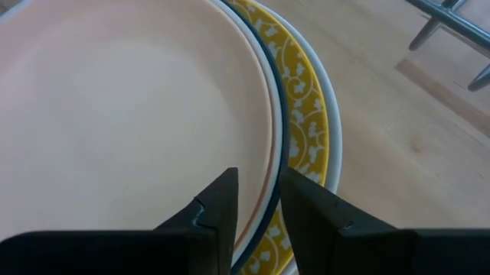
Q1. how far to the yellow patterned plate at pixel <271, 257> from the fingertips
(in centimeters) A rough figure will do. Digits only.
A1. 4

